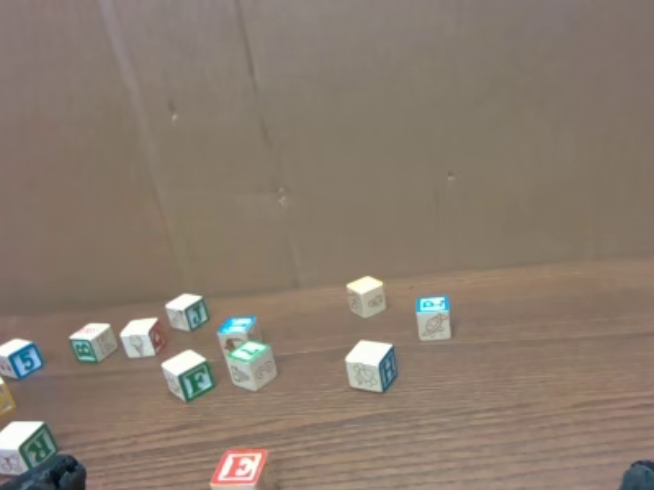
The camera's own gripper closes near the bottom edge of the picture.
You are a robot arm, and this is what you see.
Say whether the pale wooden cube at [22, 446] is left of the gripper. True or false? true
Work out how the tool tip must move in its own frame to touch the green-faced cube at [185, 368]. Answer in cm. left: 15.7 cm; down: 17.8 cm; forward: 31.5 cm
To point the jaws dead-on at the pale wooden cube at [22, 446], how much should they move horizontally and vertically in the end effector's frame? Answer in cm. left: 25.6 cm; down: 19.6 cm
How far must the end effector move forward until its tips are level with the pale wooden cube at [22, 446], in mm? 234 mm
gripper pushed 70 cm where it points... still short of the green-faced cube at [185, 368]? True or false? false
